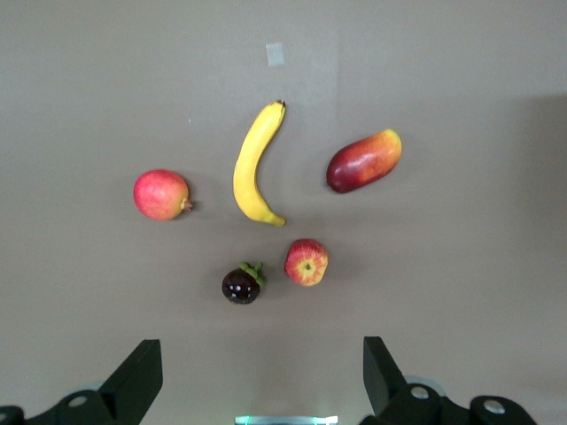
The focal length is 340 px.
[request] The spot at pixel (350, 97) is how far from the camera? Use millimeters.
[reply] Approx. 511mm.
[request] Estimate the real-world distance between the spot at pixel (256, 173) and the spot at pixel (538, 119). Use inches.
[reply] Approx. 17in.
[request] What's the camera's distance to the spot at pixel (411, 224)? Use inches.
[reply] Approx. 22in.
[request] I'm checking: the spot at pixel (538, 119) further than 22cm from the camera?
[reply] Yes.
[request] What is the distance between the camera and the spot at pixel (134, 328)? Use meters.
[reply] Approx. 0.61m.
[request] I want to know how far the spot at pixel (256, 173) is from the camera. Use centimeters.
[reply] Approx. 54cm.
